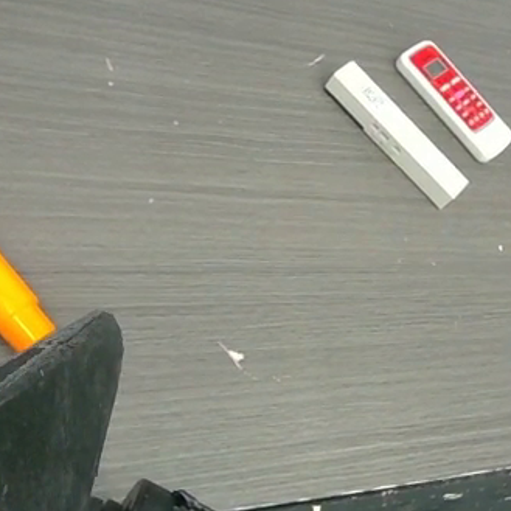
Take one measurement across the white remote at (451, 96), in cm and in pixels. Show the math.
Actual size ~ 13.2 cm
Opposite edges: (410, 50), (500, 151)
Size in the image = sqrt((500 - 410)**2 + (151 - 50)**2) = 135 px
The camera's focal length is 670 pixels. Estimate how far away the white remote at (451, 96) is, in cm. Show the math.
Depth = focal length * actual size / size in the image = 670 * 13.2 / 135 = 65.5 cm
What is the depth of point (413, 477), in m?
0.484
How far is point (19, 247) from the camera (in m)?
0.429
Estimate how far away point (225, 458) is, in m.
0.431
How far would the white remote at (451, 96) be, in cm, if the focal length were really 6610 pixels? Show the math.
Depth = focal length * actual size / size in the image = 6610 * 13.2 / 135 = 646.3 cm
